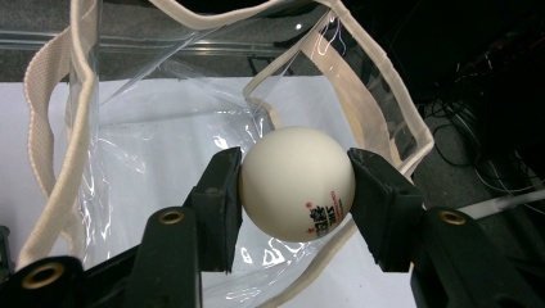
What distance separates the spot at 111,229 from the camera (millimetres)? 279
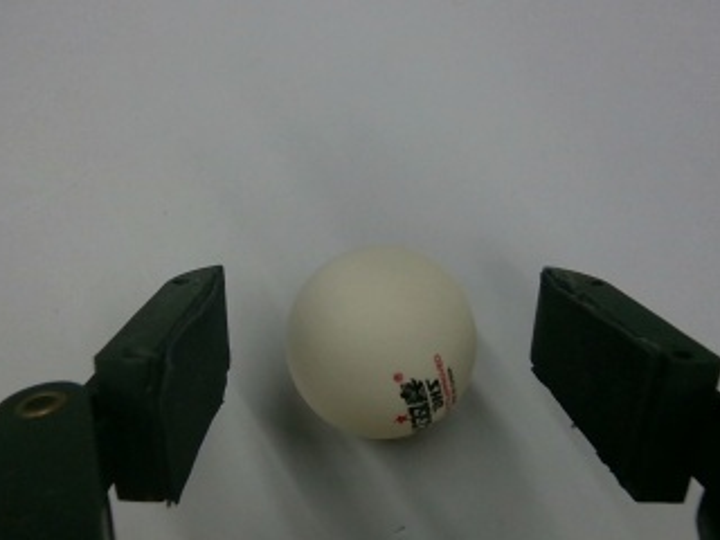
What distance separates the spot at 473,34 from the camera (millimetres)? 172
